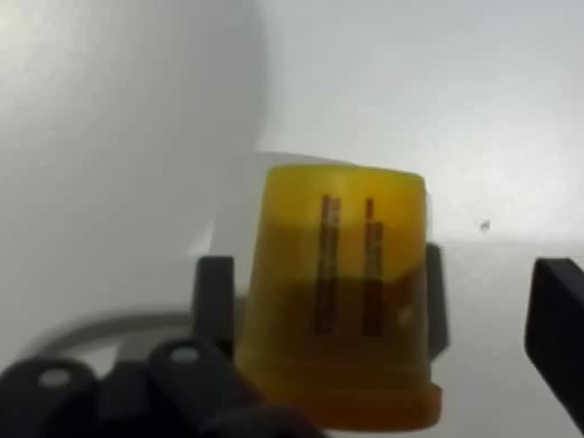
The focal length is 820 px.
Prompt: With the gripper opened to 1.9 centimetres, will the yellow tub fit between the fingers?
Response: no

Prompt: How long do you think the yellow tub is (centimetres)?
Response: 5.6

